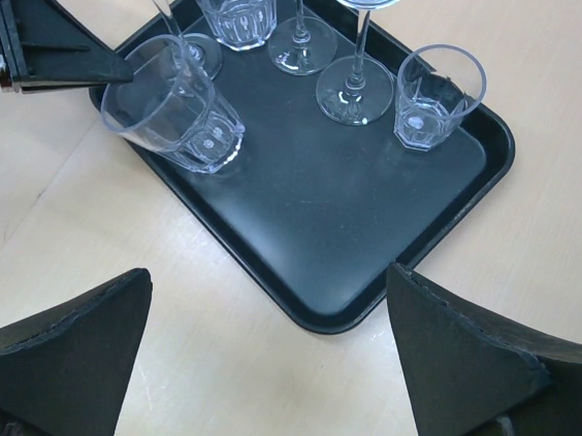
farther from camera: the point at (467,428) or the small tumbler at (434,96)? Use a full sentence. Of the point at (467,428) and the small tumbler at (434,96), the camera is farther from the small tumbler at (434,96).
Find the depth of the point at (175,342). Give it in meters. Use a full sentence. From where the picture was taken, the point at (175,342) is about 0.335 meters away.
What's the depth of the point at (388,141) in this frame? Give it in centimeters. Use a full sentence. The point at (388,141) lies at roughly 36.9 centimeters from the camera.
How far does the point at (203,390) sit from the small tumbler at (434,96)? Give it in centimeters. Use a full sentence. The distance separating the small tumbler at (434,96) and the point at (203,390) is roughly 31.2 centimeters.
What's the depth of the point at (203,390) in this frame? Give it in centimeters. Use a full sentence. The point at (203,390) is at a depth of 32.3 centimeters.
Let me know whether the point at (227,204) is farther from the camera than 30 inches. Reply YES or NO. NO
